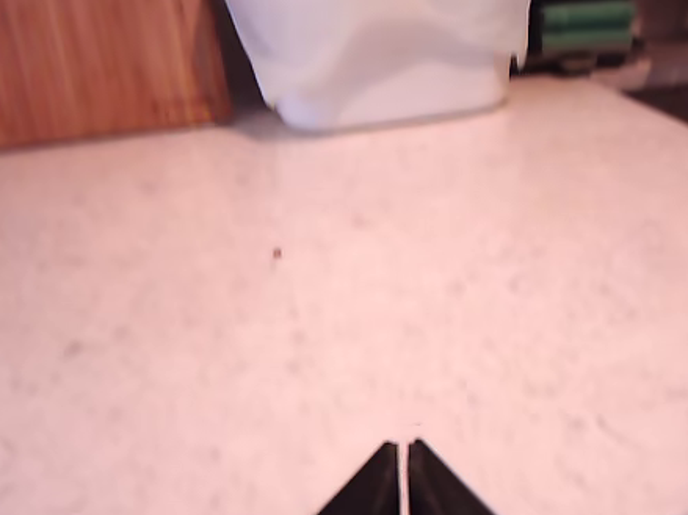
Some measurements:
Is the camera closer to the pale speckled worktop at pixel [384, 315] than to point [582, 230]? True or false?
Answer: true
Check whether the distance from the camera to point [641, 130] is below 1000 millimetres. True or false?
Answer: true
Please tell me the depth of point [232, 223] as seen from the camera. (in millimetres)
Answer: 434 millimetres
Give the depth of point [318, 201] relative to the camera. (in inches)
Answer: 18.0 inches
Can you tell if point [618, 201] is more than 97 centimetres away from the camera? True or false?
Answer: false
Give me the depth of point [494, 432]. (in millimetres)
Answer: 249 millimetres
